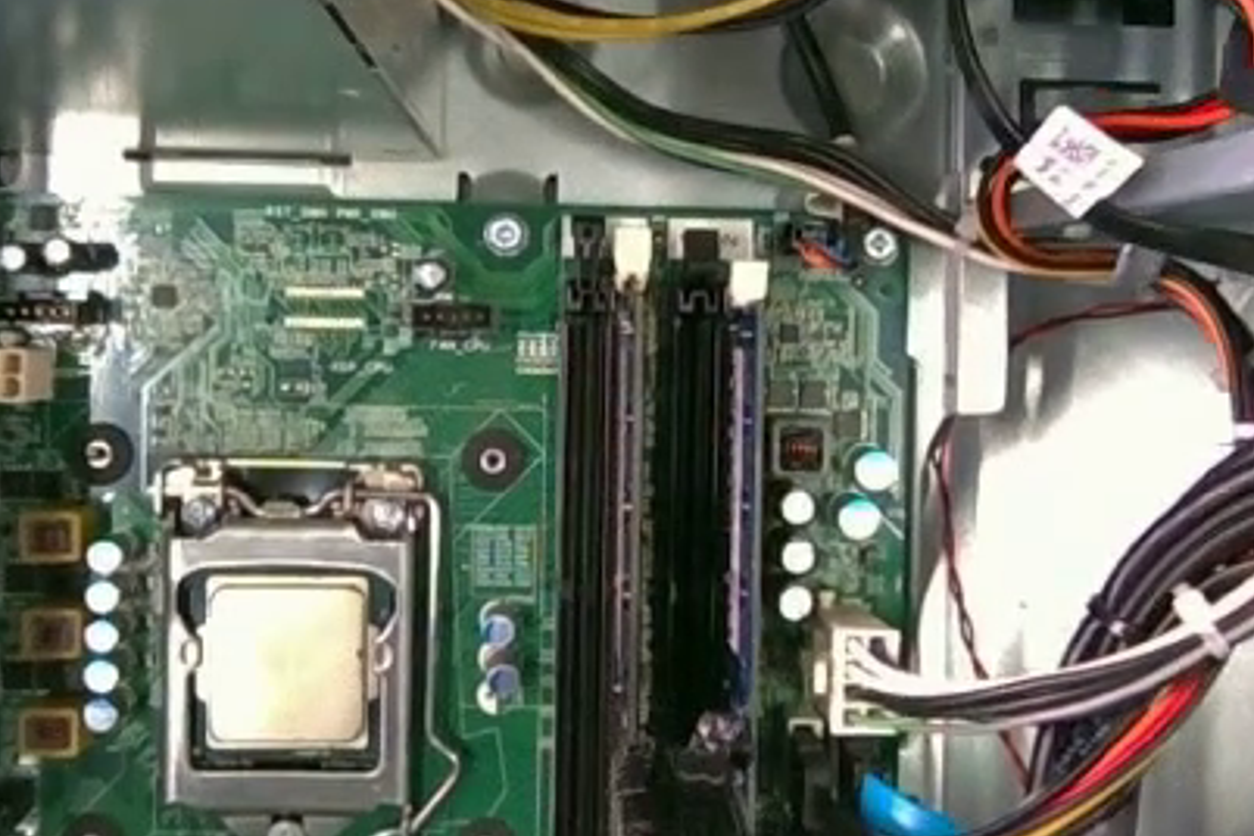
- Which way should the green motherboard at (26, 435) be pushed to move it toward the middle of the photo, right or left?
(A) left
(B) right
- (B) right
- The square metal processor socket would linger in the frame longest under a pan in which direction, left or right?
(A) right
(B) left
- (B) left
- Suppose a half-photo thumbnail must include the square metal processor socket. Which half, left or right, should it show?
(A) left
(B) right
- (A) left
